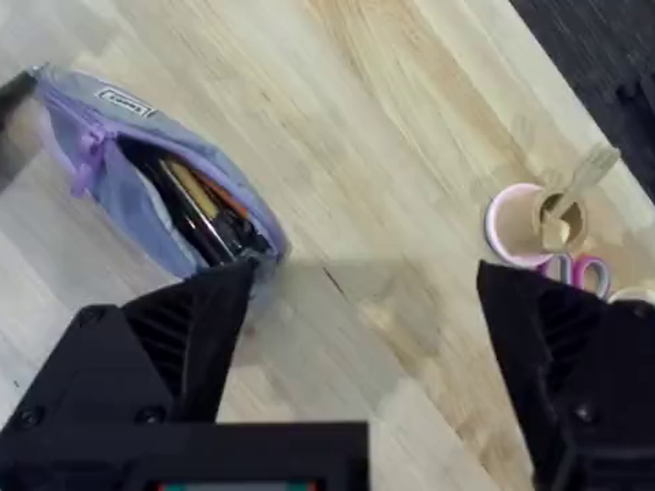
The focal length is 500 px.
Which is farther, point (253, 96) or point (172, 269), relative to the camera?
point (253, 96)

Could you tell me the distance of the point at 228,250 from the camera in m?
0.410

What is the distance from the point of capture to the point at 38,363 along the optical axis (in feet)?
1.364

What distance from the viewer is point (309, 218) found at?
0.452m

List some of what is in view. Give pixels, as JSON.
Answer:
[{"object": "bag", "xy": [152, 177]}]

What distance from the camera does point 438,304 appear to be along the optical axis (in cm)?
46.5

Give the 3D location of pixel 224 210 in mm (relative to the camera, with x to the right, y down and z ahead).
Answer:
(-83, -28, 411)

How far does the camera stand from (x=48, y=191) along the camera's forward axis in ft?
1.386

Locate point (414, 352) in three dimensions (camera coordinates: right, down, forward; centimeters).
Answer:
(8.0, 9.9, 45.9)

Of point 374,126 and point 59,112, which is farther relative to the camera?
point 374,126

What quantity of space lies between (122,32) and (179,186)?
15.2 centimetres

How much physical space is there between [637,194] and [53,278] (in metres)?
0.558

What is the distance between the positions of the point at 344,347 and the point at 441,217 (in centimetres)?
15.2

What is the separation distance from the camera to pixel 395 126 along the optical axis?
0.467 m

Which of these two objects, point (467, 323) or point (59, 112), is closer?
point (59, 112)

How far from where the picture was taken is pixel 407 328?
1.507ft

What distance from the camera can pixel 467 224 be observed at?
0.473 meters

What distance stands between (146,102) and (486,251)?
33.6 centimetres
